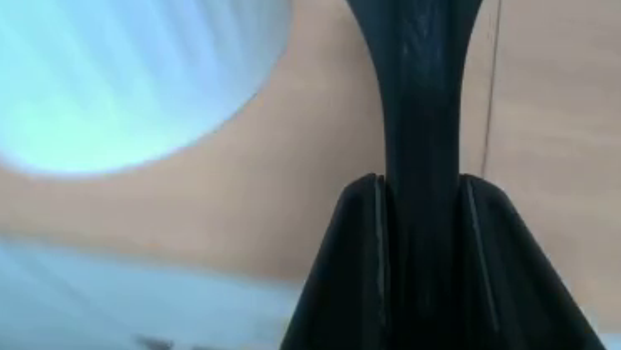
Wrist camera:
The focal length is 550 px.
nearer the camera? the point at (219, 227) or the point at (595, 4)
the point at (219, 227)
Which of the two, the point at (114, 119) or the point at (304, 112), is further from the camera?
the point at (304, 112)
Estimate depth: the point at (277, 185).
25.8 centimeters
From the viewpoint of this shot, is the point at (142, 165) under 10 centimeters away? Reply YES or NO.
NO
